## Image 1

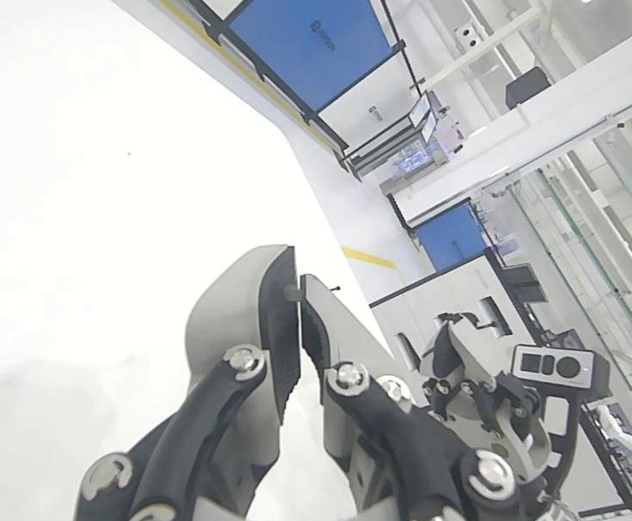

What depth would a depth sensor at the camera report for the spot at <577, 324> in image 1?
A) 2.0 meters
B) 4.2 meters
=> B
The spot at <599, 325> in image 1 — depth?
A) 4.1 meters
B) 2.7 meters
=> A
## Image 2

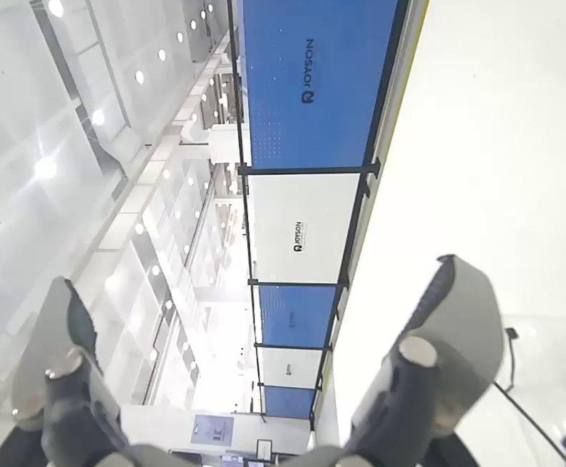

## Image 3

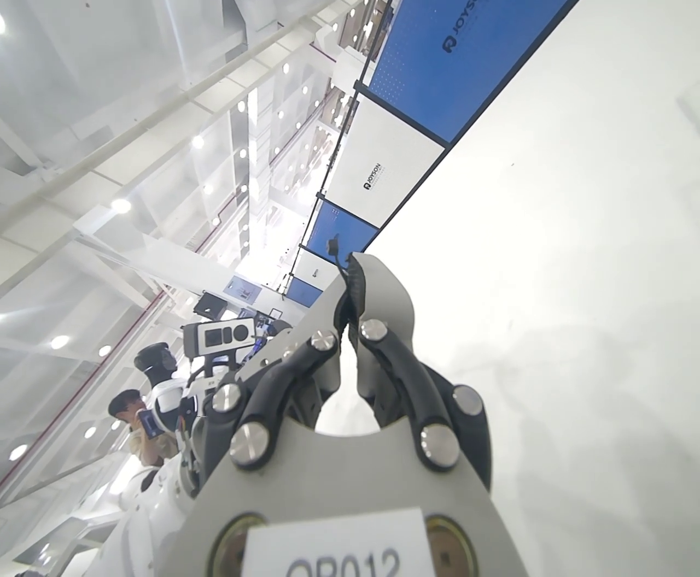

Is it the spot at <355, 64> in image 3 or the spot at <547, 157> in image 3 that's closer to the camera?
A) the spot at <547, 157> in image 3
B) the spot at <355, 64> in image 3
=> A
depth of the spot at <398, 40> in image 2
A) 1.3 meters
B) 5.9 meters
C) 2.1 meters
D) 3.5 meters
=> C
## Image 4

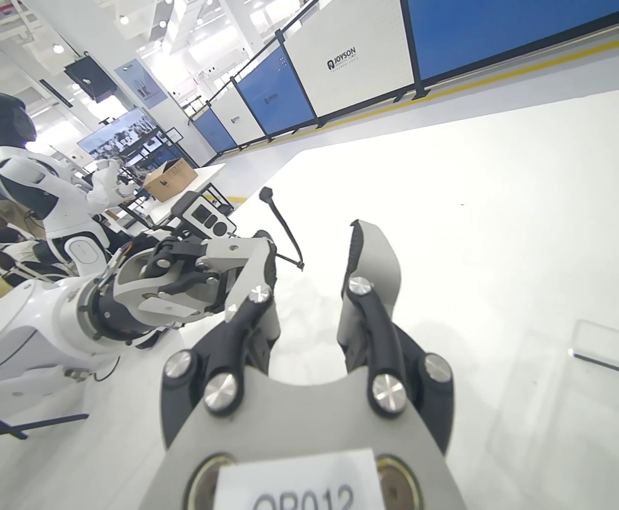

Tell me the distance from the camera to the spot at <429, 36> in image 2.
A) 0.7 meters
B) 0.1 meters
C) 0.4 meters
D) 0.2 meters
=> C
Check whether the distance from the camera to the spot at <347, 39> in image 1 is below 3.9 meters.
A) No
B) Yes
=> B
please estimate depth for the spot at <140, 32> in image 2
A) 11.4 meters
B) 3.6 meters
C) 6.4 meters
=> C
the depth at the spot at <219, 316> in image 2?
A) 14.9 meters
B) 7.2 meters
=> B
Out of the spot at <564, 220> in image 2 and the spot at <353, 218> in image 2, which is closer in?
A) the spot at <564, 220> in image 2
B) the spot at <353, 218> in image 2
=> A
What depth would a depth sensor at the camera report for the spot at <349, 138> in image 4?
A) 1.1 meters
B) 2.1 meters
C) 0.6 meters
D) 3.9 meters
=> B
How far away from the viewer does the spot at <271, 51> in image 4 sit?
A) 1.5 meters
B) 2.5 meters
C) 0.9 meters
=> B
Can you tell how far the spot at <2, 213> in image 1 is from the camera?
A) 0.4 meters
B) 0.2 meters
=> B
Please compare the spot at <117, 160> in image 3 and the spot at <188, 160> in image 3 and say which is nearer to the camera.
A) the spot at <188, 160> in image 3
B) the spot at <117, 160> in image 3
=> B
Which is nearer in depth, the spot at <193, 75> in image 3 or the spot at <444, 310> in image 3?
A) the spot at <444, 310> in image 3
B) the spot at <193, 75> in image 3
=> A
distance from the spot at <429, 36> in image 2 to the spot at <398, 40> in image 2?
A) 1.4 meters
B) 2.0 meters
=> B
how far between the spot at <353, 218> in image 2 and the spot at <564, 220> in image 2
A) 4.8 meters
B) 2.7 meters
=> B
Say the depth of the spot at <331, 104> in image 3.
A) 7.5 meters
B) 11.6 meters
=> A
